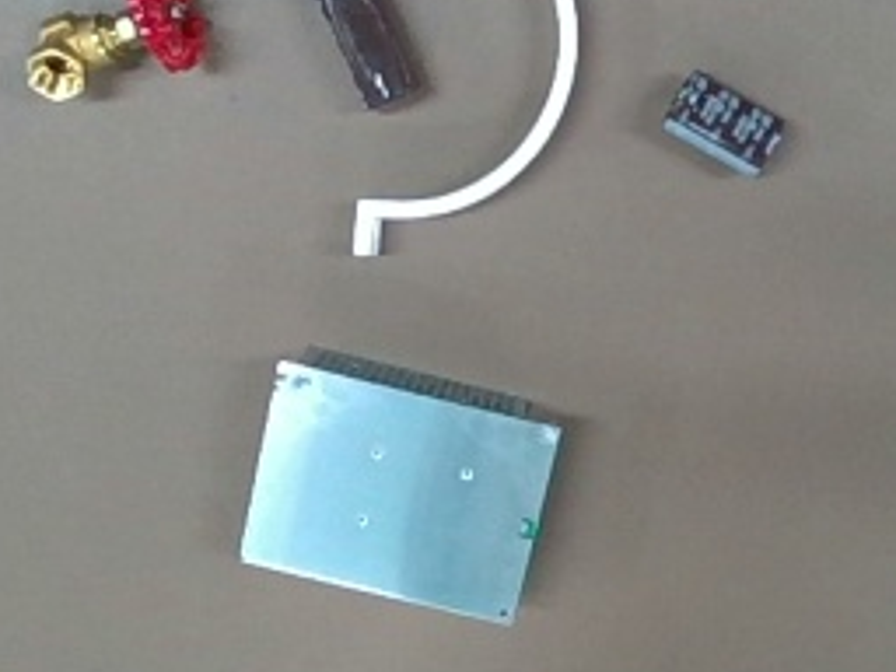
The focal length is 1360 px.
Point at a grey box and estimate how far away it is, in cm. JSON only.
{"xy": [404, 481], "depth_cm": 61.8}
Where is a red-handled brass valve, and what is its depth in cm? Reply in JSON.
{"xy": [162, 26], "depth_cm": 58.1}
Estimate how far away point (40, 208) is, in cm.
64.1
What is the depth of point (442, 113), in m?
0.62
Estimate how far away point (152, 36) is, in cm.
58.2
